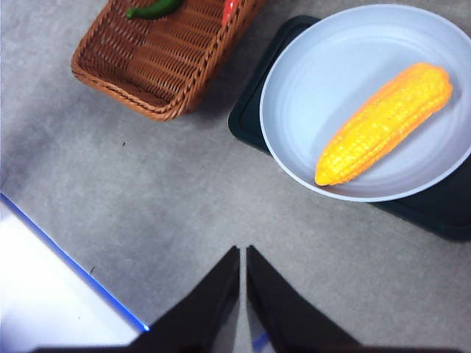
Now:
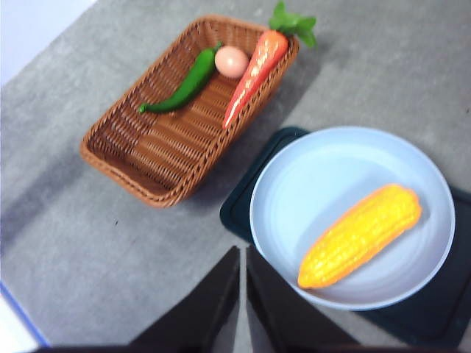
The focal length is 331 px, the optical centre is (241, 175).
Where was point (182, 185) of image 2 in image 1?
[183, 93]
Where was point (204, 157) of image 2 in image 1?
[204, 59]
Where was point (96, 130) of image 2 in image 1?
[85, 45]
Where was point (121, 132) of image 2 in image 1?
[112, 46]
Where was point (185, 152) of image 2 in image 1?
[183, 60]
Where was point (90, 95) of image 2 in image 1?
[76, 12]
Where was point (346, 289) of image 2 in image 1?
[367, 183]
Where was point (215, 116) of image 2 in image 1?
[212, 15]
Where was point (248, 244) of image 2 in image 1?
[261, 151]
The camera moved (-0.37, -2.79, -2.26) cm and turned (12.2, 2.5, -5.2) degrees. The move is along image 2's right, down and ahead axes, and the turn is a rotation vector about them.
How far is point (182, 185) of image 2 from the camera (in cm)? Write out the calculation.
Match in image 1: (183, 93)
Lens distortion: small
With the camera's turn undone = (183, 93) rotated by (-12.2, -2.5, 5.2) degrees = (174, 159)
Parallax in y = 159 − 185 = -26 px
Pixels from centre = 159 − 175 = -16 px
Depth = (focal length × move down − pixels from centre × move ahead) ÷ parallax = (331 × (-2.79) − (-16) × (-2.26)) ÷ (-26) = (-923.49 − 36.16) ÷ (-26) = -959.65 ÷ (-26) = 36.9 cm
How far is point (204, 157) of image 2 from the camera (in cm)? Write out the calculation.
Match in image 1: (204, 59)
Lens distortion: small
With the camera's turn undone = (204, 59) rotated by (-12.2, -2.5, 5.2) degrees = (199, 130)
Parallax in y = 130 − 157 = -27 px
Pixels from centre = 130 − 175 = -45 px
Depth = (focal length × move down − pixels from centre × move ahead) ÷ parallax = (331 × (-2.79) − (-45) × (-2.26)) ÷ (-27) = (-923.49 − 101.7) ÷ (-27) = -1025.19 ÷ (-27) = 38.0 cm
